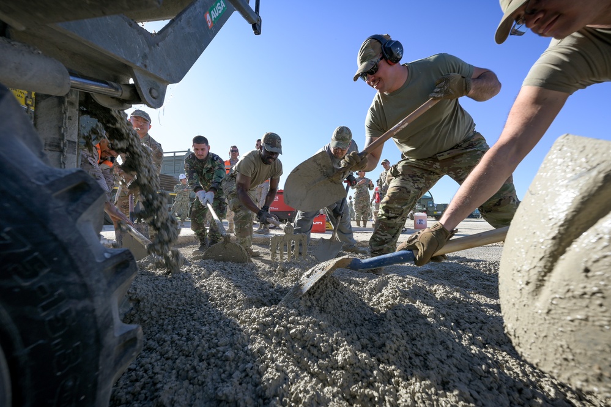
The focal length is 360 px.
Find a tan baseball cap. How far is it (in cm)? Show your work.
Position in the image: (368, 55)
Edge pixels: (353, 80), (385, 33)
Size in the image = √((385 - 353)² + (80 - 33)²) = 57 px
Real size ≈ 27.7 cm
Depth = focal length × real size / size in the image = 360 × 27.7 / 57 = 174.9 cm
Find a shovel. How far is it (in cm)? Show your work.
Position in the image: (391, 259)
Edge pixels: (281, 302), (508, 228)
Size in the image = √((508 - 281)² + (302 - 228)²) = 239 px
Real size ≈ 79.9 cm
Depth = focal length × real size / size in the image = 360 × 79.9 / 239 = 120.4 cm
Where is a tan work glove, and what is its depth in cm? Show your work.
Position in the image: (427, 243)
Edge pixels: (397, 251), (457, 229)
Size in the image = √((457 - 397)² + (251 - 229)²) = 64 px
Real size ≈ 20.2 cm
Depth = focal length × real size / size in the image = 360 × 20.2 / 64 = 113.6 cm
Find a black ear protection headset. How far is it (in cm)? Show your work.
Position in the image: (389, 49)
Edge pixels: (374, 35), (400, 59)
Size in the image = √((400 - 374)² + (59 - 35)²) = 35 px
Real size ≈ 17.7 cm
Depth = focal length × real size / size in the image = 360 × 17.7 / 35 = 182.1 cm
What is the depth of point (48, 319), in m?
0.620
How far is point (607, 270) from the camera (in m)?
0.603
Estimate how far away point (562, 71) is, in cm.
110.5
